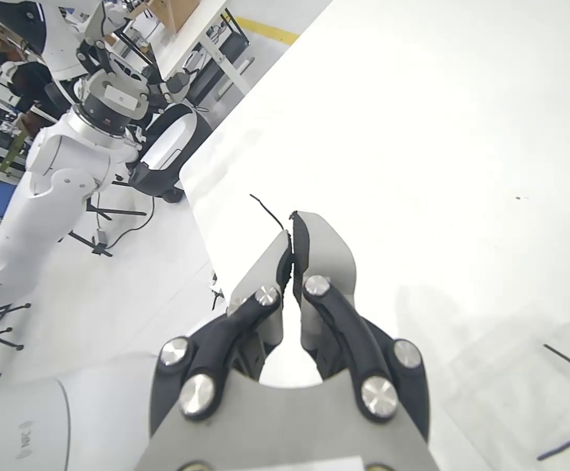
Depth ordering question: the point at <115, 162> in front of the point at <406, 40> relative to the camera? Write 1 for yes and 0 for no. 0
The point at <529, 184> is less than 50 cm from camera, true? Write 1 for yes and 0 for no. 1
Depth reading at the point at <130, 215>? About 243.5 cm.
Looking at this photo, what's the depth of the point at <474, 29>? About 30.0 cm.
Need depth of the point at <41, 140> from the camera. About 36.8 cm.
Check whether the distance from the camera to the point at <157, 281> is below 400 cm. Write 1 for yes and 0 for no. 1
